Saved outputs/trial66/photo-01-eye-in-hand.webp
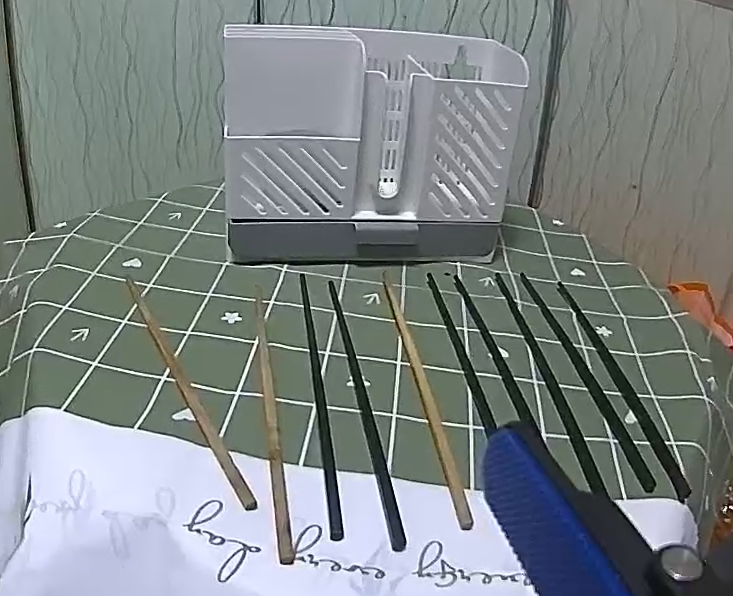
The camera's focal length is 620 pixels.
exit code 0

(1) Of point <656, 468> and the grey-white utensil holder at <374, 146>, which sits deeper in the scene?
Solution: The grey-white utensil holder at <374, 146>
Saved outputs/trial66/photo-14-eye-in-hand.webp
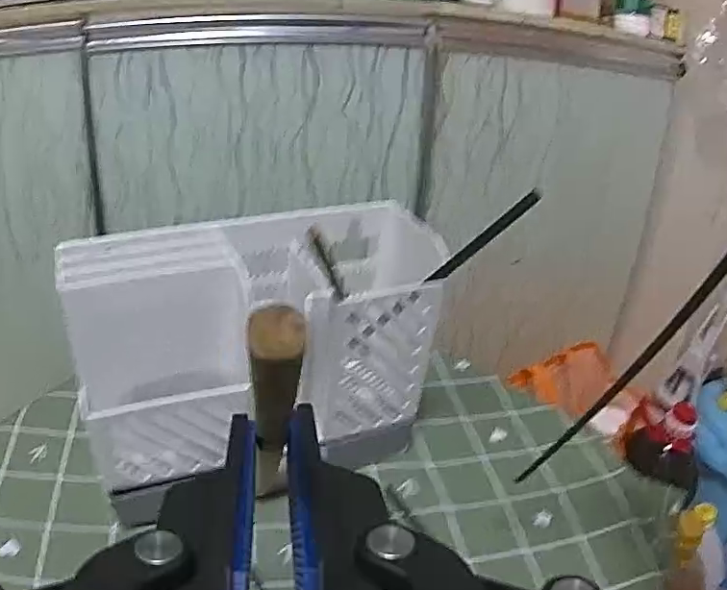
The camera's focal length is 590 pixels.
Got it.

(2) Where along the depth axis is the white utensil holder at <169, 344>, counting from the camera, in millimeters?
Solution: 336 mm
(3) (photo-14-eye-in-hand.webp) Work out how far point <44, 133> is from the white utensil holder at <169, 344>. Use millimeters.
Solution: 513 mm
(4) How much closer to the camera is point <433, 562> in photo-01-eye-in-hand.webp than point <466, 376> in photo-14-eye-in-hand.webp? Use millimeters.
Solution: 288 mm
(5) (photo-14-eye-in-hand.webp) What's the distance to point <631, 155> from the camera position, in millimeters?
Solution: 879 mm
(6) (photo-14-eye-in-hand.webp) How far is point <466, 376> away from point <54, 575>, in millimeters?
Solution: 407 mm
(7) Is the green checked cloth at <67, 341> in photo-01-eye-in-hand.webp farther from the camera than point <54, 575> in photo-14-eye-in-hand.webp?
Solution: Yes
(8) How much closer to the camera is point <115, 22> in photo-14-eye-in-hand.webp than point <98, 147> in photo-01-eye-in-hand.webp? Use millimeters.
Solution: 343 mm
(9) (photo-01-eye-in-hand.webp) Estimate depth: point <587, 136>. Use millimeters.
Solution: 901 mm
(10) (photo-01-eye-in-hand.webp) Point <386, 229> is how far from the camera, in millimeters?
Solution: 500 mm
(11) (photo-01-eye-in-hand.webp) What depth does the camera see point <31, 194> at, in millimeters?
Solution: 1033 mm
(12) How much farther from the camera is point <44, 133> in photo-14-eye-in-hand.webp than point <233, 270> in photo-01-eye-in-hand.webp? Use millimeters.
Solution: 182 mm
